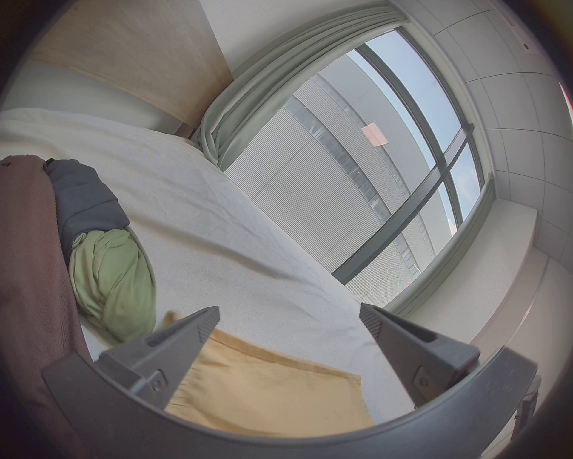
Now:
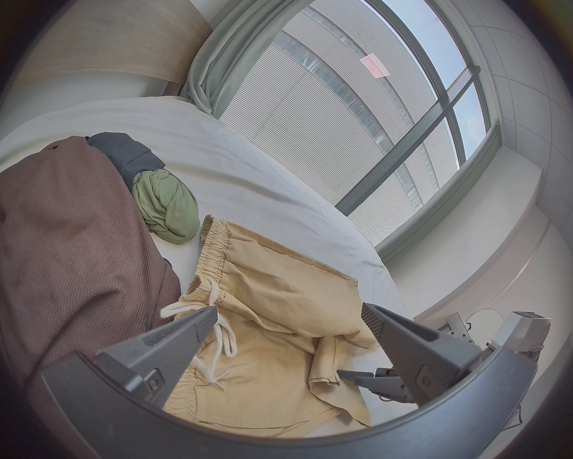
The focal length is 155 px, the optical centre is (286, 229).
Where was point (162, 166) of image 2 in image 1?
[125, 224]
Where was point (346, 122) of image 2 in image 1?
[349, 189]
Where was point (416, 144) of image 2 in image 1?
[415, 212]
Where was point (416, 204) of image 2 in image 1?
[414, 272]
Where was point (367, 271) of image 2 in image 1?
[369, 354]
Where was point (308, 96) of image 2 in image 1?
[314, 160]
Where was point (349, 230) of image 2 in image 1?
[348, 304]
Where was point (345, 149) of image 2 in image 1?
[346, 216]
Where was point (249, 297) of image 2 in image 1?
hidden
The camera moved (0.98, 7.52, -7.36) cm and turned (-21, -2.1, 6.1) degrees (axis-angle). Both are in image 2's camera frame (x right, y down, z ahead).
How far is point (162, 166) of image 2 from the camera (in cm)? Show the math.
Match in image 1: (125, 224)
Lens distortion: too large to triangulate
Estimated depth ~ 21.7 cm
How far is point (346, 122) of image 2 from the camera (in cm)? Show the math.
Match in image 1: (349, 189)
Lens distortion: too large to triangulate
Estimated depth ~ 100.2 cm
